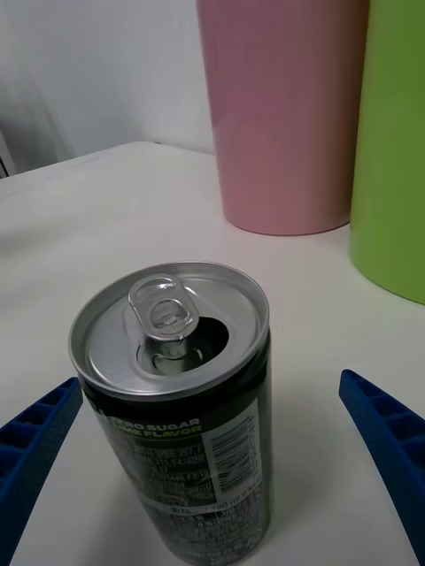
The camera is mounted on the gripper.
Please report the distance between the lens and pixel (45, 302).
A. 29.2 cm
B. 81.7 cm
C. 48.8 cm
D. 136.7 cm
A.
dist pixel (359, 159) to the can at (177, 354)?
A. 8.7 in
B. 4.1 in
A.
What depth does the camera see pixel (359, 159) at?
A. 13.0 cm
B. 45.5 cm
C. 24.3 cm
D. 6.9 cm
C.
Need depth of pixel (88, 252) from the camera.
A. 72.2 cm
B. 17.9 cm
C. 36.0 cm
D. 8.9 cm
C.
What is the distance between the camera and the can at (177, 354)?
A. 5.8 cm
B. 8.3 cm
B.
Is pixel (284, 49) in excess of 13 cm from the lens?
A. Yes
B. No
A.
